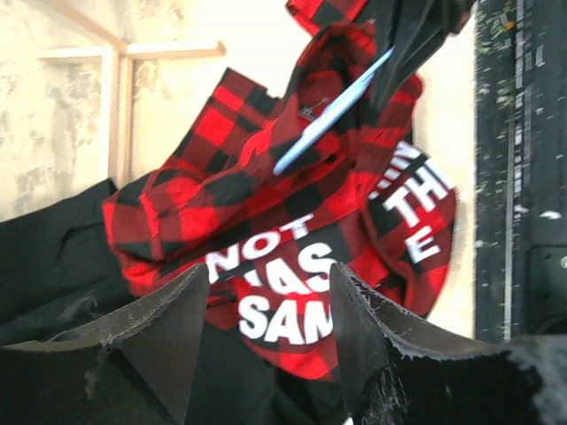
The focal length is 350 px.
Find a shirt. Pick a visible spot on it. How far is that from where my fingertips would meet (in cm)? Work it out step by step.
Where the fingertips would meet: pixel (268, 273), depth ≈ 14.8 cm
Shirt: pixel (363, 201), depth ≈ 28.3 cm
Ahead = object depth - fingertip depth = 28.3 - 14.8 = 13.5 cm
Right of the fingertips ≈ 7.0 cm
Down from the fingertips ≈ -3.6 cm
Distance = sqrt(ahead^2 + right^2 + down^2) = sqrt(13.5^2 + 7.0^2 + (-3.6)^2) = 15.6 cm
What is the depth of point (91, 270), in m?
0.423
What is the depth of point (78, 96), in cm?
48.3
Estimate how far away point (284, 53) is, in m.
0.413
